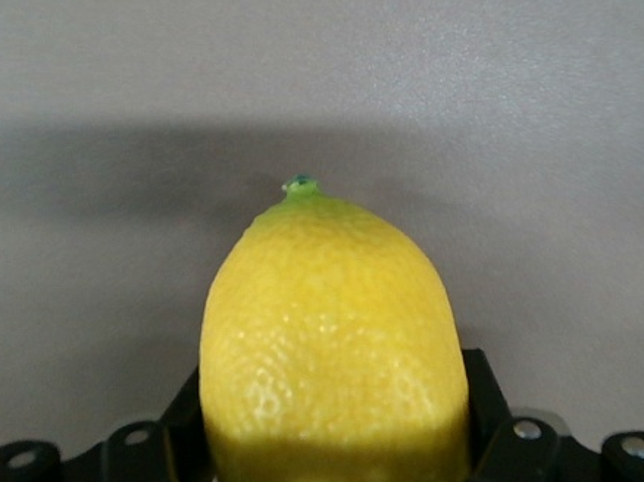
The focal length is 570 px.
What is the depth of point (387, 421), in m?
0.110
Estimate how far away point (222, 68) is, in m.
0.170
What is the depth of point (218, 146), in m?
0.172
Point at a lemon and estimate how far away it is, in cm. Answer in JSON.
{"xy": [337, 390], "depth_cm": 11.1}
